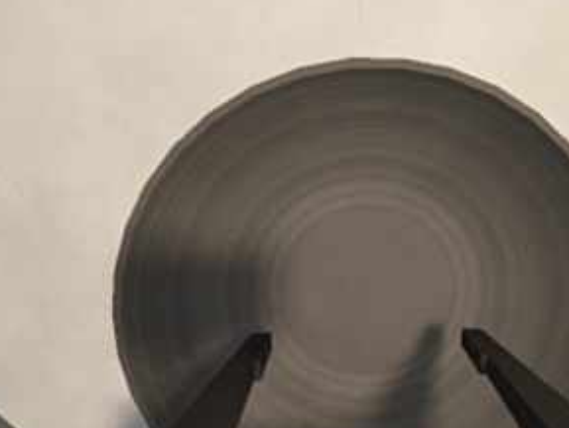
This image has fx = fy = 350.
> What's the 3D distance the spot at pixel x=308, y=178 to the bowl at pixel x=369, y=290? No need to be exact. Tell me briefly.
About 6 cm, straight-line.
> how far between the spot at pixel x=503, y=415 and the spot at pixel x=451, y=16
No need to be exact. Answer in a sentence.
I'd say 18 cm.
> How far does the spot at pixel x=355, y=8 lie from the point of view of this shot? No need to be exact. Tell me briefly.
Around 15 cm.
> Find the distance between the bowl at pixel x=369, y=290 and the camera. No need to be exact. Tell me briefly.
Approximately 16 cm.
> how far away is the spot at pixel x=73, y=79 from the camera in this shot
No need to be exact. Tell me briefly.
Depth: 18 cm.
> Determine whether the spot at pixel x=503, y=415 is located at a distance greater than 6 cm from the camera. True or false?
True
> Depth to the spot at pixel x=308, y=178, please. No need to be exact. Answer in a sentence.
It's roughly 15 cm from the lens.
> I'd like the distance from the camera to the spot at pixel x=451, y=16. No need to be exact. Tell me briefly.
Maybe 14 cm.
